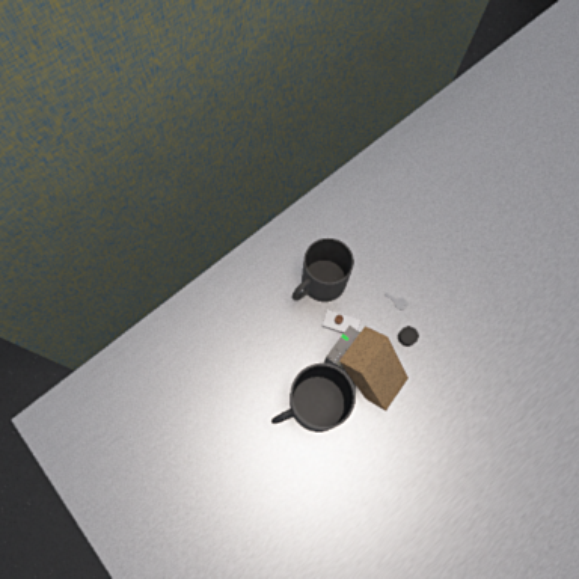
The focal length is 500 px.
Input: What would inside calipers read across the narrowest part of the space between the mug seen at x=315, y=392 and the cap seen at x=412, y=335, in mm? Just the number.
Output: 131
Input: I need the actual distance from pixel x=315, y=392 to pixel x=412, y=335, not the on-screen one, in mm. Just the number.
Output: 193
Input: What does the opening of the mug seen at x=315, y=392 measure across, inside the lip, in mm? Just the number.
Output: 90
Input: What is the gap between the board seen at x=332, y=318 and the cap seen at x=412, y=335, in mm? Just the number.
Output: 69
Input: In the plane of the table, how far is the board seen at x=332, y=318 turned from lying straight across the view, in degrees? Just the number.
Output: 18
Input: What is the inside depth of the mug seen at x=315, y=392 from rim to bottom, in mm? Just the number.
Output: 101
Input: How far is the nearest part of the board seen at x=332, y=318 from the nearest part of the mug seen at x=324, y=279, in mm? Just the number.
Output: 16
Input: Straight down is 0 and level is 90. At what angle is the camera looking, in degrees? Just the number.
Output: 19
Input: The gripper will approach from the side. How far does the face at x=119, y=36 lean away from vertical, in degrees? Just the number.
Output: 0
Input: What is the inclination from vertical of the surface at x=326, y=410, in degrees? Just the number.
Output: 90
